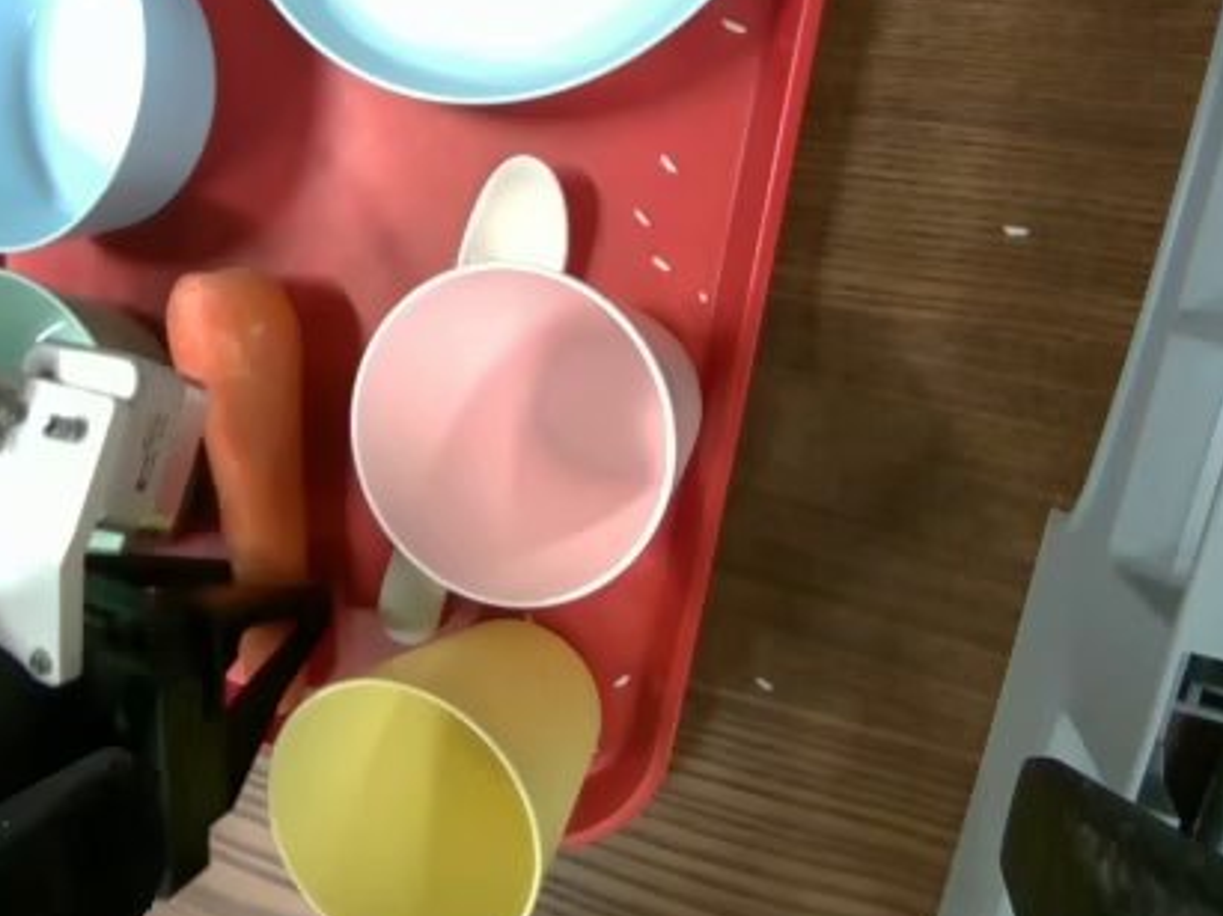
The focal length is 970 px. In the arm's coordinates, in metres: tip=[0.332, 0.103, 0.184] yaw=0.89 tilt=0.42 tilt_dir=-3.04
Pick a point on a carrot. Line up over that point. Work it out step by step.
Carrot: pixel (230, 310)
Spot straight below the gripper: (781, 485)
Offset right in the picture ≈ -0.158 m
Offset up in the picture ≈ 0.049 m
Picture right, in the arm's axes = (cos(yaw), sin(yaw)) = (cos(0.89), sin(0.89)) = (0.629, 0.777)
Picture up, in the arm's axes = (-sin(yaw), cos(yaw)) = (-0.777, 0.629)
Move = offset right * picture right + offset up * picture up = -0.158 * (0.629, 0.777) + 0.049 * (-0.777, 0.629) = (-0.137, -0.092) m
Goal = tip + move = (0.332, 0.103) + (-0.137, -0.092) = (0.195, 0.011) m
Length of the move = sqrt((-0.137)^2 + (-0.092)^2) = 0.165 m
Lined up to begin with (within 0.02 m)? 0.165 >= 0.02, so no
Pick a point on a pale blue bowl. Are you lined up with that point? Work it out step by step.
Pale blue bowl: pixel (441, 75)
Spot straight below the gripper: (781, 485)
Offset right in the picture ≈ -0.101 m
Offset up in the picture ≈ 0.118 m
Picture right, in the arm's axes = (cos(yaw), sin(yaw)) = (cos(0.89), sin(0.89)) = (0.629, 0.777)
Picture up, in the arm's axes = (-sin(yaw), cos(yaw)) = (-0.777, 0.629)
Move = offset right * picture right + offset up * picture up = -0.101 * (0.629, 0.777) + 0.118 * (-0.777, 0.629) = (-0.155, -0.004) m
Goal = tip + move = (0.332, 0.103) + (-0.155, -0.004) = (0.177, 0.099) m
Length of the move = sqrt((-0.155)^2 + (-0.004)^2) = 0.155 m
Lined up (within 0.02 m)? 0.155 >= 0.02, so no
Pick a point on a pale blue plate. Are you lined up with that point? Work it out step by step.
Pale blue plate: pixel (480, 7)
Spot straight below the gripper: (781, 485)
Offset right in the picture ≈ -0.090 m
Offset up in the picture ≈ 0.138 m
Picture right, in the arm's axes = (cos(yaw), sin(yaw)) = (cos(0.89), sin(0.89)) = (0.629, 0.777)
Picture up, in the arm's axes = (-sin(yaw), cos(yaw)) = (-0.777, 0.629)
Move = offset right * picture right + offset up * picture up = -0.090 * (0.629, 0.777) + 0.138 * (-0.777, 0.629) = (-0.164, 0.017) m
Goal = tip + move = (0.332, 0.103) + (-0.164, 0.017) = (0.168, 0.120) m
Length of the move = sqrt((-0.164)^2 + 0.017^2) = 0.165 m
Lined up (within 0.02 m)? 0.165 >= 0.02, so no
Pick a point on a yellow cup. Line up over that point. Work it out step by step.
Yellow cup: pixel (435, 750)
Spot straight below the gripper: (781, 485)
Offset right in the picture ≈ -0.101 m
Offset up in the picture ≈ -0.087 m
Picture right, in the arm's axes = (cos(yaw), sin(yaw)) = (cos(0.89), sin(0.89)) = (0.629, 0.777)
Picture up, in the arm's axes = (-sin(yaw), cos(yaw)) = (-0.777, 0.629)
Move = offset right * picture right + offset up * picture up = -0.101 * (0.629, 0.777) + (-0.087) * (-0.777, 0.629) = (0.004, -0.133) m
Goal = tip + move = (0.332, 0.103) + (0.004, -0.133) = (0.336, -0.030) m
Length of the move = sqrt(0.004^2 + (-0.133)^2) = 0.133 m
Lined up to begin with (within 0.02 m)? 0.133 >= 0.02, so no
